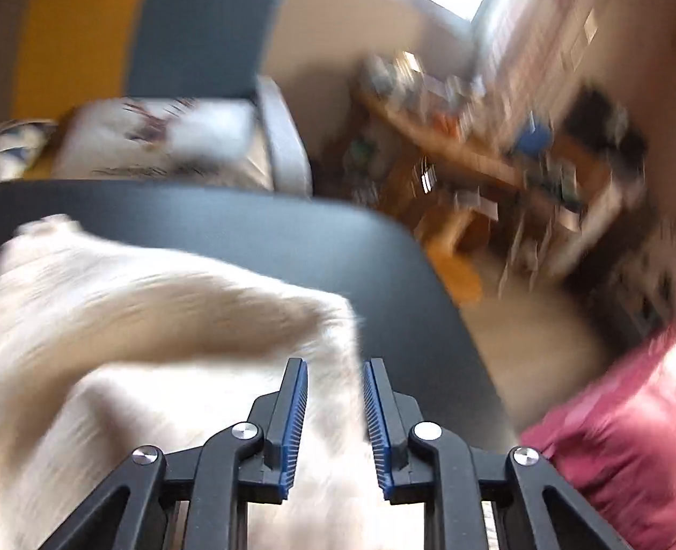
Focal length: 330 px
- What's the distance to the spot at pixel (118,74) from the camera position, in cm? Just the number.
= 64
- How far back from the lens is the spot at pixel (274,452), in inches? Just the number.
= 3
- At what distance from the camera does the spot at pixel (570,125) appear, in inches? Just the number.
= 41
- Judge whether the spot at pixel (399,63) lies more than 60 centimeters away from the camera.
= Yes
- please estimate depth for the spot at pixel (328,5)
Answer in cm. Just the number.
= 84
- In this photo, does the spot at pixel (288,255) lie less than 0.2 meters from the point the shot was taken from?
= No
